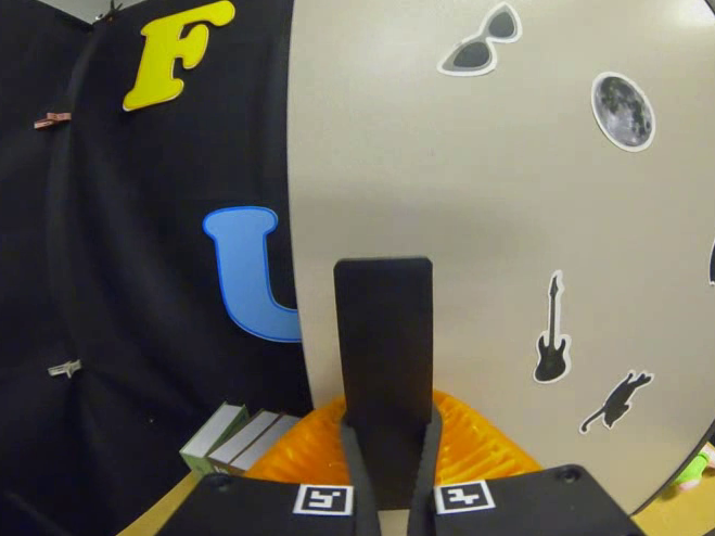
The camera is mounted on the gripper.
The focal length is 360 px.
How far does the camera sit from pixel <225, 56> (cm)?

I'd say 45.9 centimetres.

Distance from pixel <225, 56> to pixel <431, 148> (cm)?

That's roughly 52.6 centimetres.

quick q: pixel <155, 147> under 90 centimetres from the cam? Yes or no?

Yes

